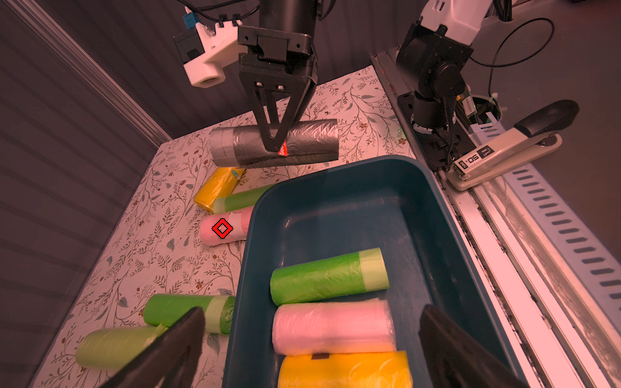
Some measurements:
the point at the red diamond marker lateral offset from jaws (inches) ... 6 left
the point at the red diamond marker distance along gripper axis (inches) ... 9
